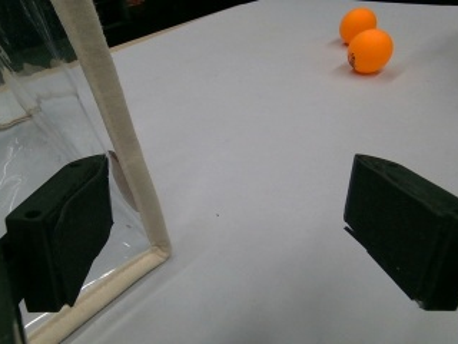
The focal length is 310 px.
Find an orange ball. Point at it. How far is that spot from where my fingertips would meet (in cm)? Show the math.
Where the fingertips would meet: pixel (235, 177), depth: about 11.2 cm
Orange ball: pixel (371, 46), depth: about 29.2 cm
Ahead = object depth - fingertip depth = 29.2 - 11.2 = 18.0 cm
Right of the fingertips: about 14.5 cm
Down from the fingertips: about -12.1 cm
Distance = sqrt(ahead^2 + right^2 + down^2) = sqrt(18.0^2 + 14.5^2 + (-12.1)^2) = 26.1 cm
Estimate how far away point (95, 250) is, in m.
0.087
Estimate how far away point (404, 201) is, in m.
0.075
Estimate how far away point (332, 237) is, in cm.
16.7
